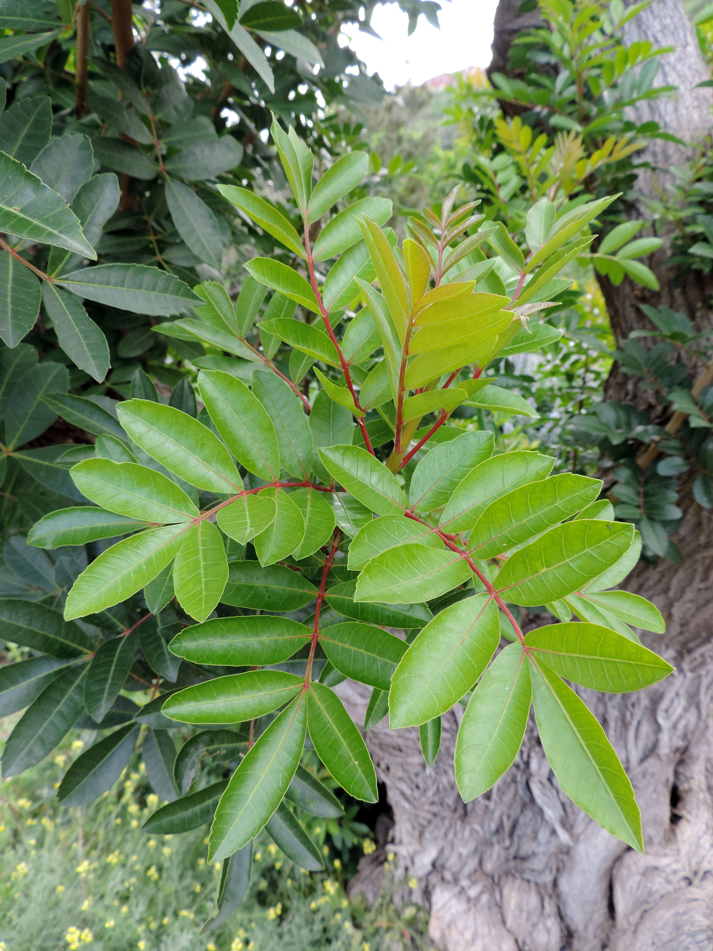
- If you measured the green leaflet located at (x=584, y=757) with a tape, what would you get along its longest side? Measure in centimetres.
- 6.2 cm
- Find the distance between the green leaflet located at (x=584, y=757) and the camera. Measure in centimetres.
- 17.5 cm
